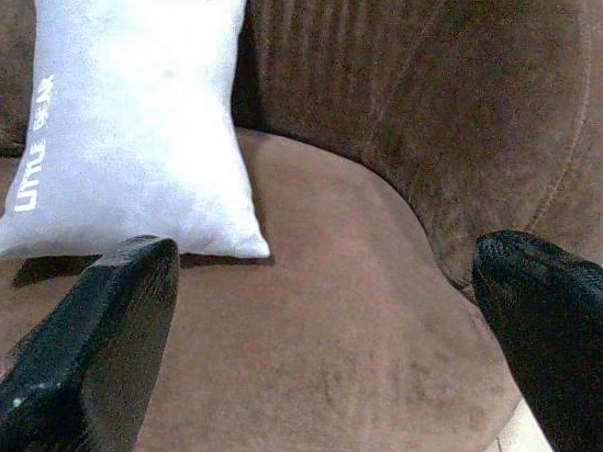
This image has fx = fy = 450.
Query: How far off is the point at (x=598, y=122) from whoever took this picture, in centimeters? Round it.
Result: 39 cm
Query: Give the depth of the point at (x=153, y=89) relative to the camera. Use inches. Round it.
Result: 18 in
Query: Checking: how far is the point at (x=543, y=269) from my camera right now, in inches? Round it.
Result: 3 in
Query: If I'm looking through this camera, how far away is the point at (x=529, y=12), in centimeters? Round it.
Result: 45 cm
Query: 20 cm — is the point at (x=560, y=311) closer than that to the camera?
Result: yep
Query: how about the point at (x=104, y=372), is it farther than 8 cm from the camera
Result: nope
